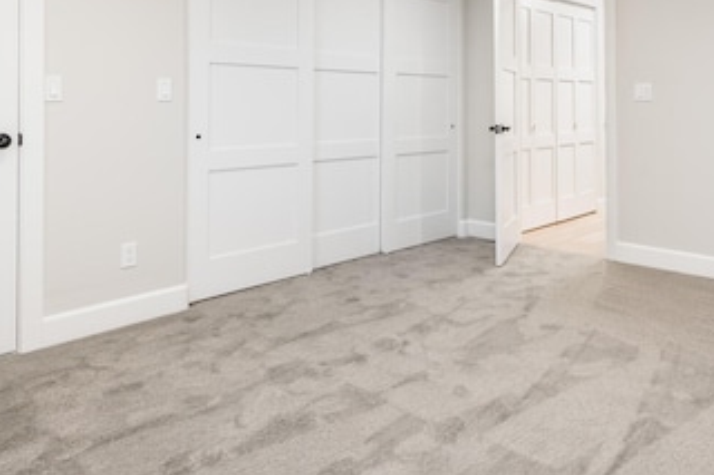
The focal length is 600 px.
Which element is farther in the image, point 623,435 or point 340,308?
point 340,308

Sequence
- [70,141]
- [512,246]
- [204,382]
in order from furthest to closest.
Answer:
[512,246] → [70,141] → [204,382]

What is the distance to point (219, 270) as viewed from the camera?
12.5 feet

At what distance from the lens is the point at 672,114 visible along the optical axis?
3746mm

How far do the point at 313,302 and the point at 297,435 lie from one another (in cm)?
148

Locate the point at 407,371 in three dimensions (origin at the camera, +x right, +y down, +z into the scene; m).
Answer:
(0.23, 0.55, 2.60)

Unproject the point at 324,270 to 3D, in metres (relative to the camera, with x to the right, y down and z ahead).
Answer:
(-0.19, 0.21, 4.28)

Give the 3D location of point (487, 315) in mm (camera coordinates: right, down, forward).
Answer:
(720, 406, 3216)

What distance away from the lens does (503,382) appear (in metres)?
2.44

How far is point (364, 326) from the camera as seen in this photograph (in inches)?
125

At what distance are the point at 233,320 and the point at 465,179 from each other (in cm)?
259

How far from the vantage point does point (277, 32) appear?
3.83 m

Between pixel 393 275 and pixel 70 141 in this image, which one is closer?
pixel 70 141

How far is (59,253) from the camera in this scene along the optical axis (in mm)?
3184

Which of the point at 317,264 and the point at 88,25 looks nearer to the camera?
the point at 88,25

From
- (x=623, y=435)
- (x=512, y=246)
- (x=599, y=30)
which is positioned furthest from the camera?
(x=599, y=30)

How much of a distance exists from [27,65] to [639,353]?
310 centimetres

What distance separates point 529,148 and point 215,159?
2.91m

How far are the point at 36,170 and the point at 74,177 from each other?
0.17m

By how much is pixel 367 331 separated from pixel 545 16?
374 centimetres

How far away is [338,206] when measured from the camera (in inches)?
173

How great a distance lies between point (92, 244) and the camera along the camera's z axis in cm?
328

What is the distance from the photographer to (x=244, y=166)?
3.83 meters
